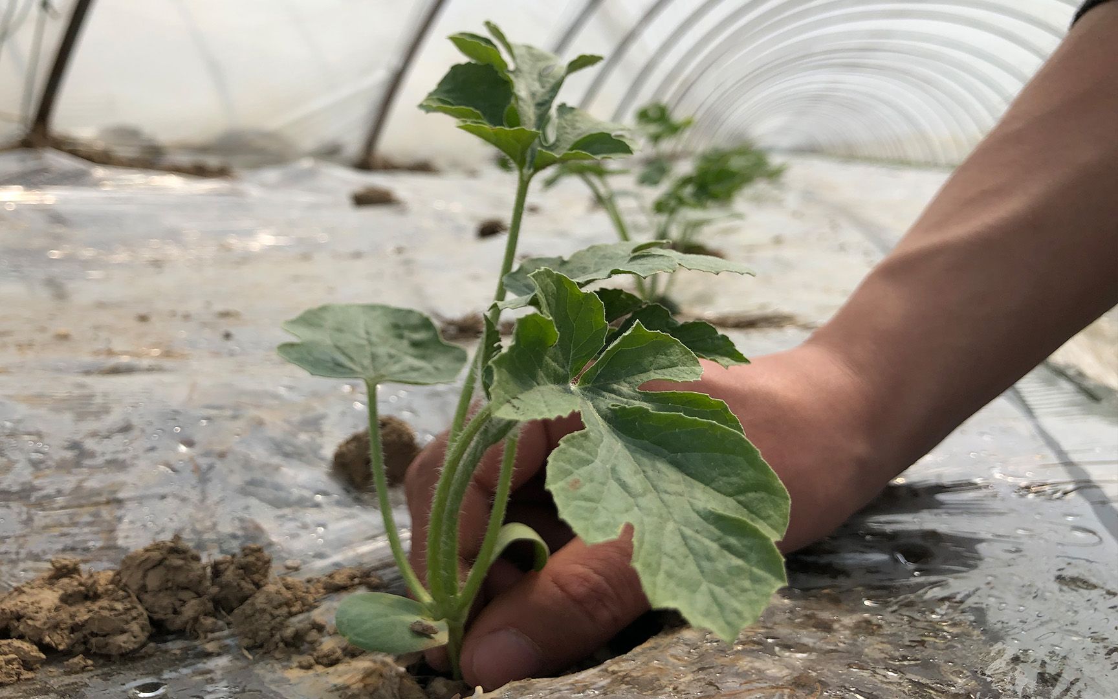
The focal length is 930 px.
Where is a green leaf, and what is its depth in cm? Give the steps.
Position in the image: (646, 457)
Edges: (532, 273), (760, 612)
Apparent size = √((760 − 532)² + (612 − 273)²) = 409 px
True size ≈ 9.7 cm
Distance = focal length × true size ÷ apparent size = 930 × 9.7 ÷ 409 = 22.1 cm
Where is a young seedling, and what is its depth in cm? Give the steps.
Position in the image: (565, 374)
Edges: (453, 38), (658, 606)
Apparent size = √((658 − 453)² + (606 − 38)²) = 604 px
True size ≈ 15.7 cm
Distance = focal length × true size ÷ apparent size = 930 × 15.7 ÷ 604 = 24.2 cm
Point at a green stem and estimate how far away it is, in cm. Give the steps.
Position in the image: (385, 502)
Edges: (365, 384), (416, 599)
Apparent size = √((416 − 365)² + (599 − 384)²) = 221 px
True size ≈ 7.3 cm
Distance = focal length × true size ÷ apparent size = 930 × 7.3 ÷ 221 = 30.7 cm
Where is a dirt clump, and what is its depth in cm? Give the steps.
Position in the image: (169, 584)
Edges: (132, 551), (211, 616)
Apparent size = √((211 − 132)² + (616 − 551)²) = 102 px
True size ≈ 3.7 cm
Distance = focal length × true size ÷ apparent size = 930 × 3.7 ÷ 102 = 33.7 cm
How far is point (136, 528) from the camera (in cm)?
37.3
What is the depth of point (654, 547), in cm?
21.0
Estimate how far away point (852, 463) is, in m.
0.337
